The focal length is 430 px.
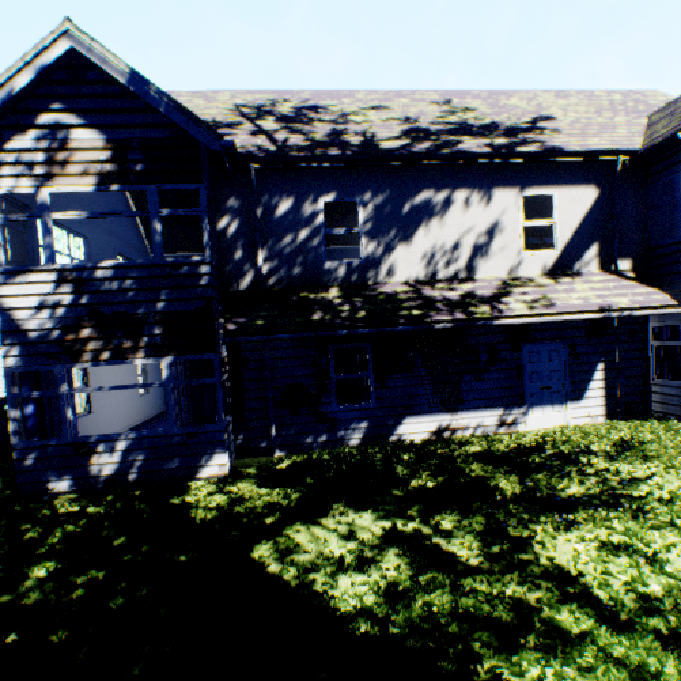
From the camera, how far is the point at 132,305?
899cm

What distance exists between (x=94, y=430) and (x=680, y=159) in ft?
55.7

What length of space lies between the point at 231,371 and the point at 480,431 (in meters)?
6.36

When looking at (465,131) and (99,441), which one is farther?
(465,131)

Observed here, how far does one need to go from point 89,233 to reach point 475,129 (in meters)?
11.9

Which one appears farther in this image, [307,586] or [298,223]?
[298,223]

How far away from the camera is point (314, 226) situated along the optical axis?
414 inches

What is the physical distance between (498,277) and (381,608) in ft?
27.6

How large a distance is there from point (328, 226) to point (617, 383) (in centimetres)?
1319

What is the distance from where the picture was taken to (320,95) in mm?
15127

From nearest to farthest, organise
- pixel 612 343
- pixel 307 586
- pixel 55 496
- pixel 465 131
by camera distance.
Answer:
pixel 307 586 → pixel 55 496 → pixel 612 343 → pixel 465 131

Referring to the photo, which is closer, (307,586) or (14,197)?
(307,586)

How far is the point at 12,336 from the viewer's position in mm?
8757

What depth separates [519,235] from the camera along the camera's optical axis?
11.0 meters

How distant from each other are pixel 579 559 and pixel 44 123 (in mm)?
11856

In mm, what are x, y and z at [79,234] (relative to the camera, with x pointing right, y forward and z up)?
(-7810, 13344, 3150)

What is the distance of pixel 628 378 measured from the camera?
1131 cm

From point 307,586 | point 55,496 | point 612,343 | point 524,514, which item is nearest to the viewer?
point 307,586

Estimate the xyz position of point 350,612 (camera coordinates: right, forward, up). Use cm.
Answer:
(11, 466, -300)

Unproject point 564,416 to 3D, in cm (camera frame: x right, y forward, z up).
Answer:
(586, 1116, -200)

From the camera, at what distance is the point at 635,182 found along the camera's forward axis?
37.2ft

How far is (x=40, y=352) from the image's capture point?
8.80 metres

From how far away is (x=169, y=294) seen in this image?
9.06 m
